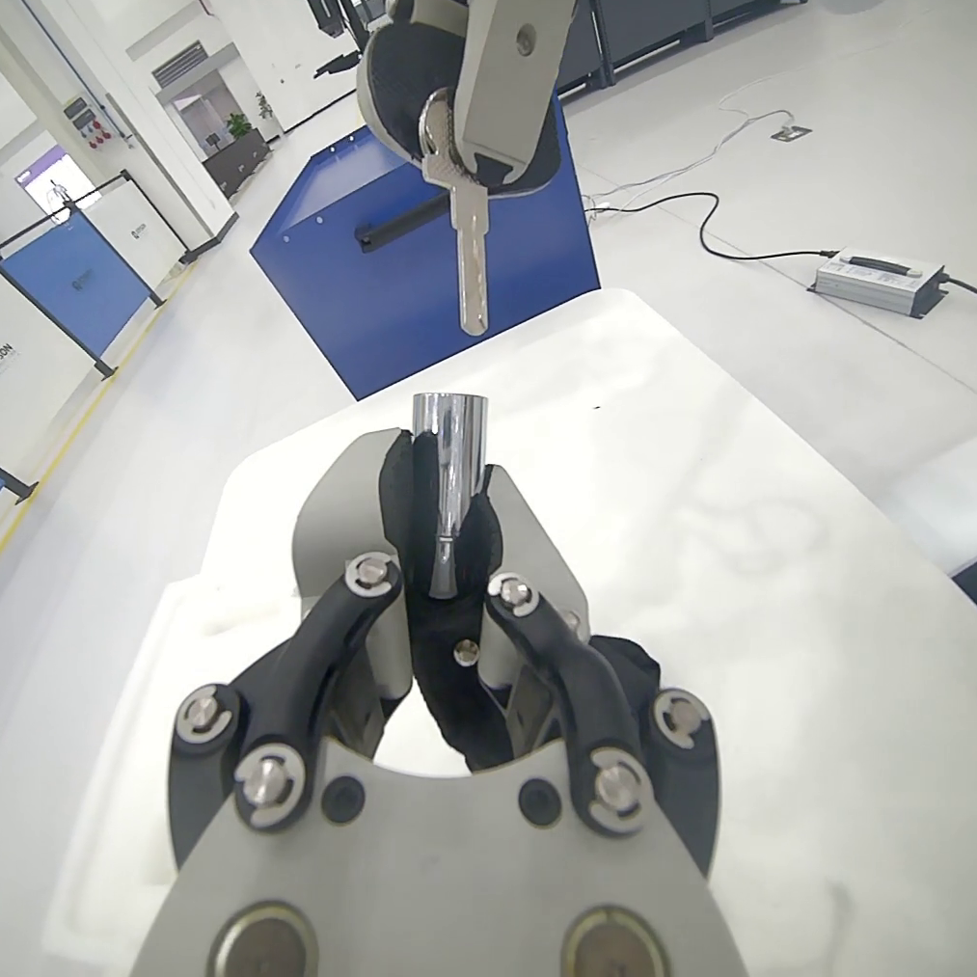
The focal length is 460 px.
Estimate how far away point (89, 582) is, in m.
1.844
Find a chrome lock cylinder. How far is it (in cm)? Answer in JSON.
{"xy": [453, 450], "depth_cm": 11.0}
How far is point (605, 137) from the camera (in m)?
2.722
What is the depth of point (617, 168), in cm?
235.2
